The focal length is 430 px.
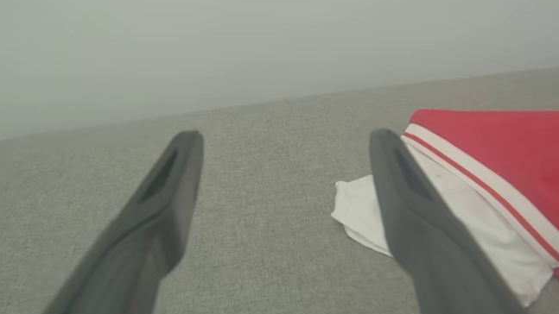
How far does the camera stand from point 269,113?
0.446 metres

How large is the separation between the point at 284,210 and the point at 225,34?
34.7cm

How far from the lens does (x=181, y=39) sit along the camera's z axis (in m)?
0.574

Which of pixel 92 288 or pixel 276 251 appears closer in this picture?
pixel 92 288

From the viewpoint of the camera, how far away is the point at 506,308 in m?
0.062

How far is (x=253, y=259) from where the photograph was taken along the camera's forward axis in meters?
0.277

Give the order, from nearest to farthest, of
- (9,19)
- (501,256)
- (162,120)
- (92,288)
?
(92,288), (501,256), (162,120), (9,19)

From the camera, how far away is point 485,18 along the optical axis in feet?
1.996

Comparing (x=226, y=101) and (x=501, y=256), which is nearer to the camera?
(x=501, y=256)

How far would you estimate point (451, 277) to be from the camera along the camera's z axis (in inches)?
2.75

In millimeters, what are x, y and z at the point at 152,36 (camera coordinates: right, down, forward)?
(-171, -163, 568)

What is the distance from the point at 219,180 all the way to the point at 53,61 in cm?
37.2

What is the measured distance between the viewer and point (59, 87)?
1.948 feet

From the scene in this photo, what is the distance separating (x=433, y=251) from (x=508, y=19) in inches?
26.42

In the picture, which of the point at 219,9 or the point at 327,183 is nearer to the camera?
the point at 327,183

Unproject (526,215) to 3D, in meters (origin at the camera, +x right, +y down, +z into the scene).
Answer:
(0.147, 0.035, 0.247)

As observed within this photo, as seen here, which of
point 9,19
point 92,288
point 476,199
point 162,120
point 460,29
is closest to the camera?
point 92,288

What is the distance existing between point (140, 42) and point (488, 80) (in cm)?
44.5

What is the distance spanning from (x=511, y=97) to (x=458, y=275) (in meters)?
0.421

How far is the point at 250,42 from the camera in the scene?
58.8 cm

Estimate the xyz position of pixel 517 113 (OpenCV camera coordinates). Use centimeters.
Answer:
(18.1, -3.3, 31.1)

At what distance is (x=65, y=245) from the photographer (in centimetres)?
30.5

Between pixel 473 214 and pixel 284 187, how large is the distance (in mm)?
137
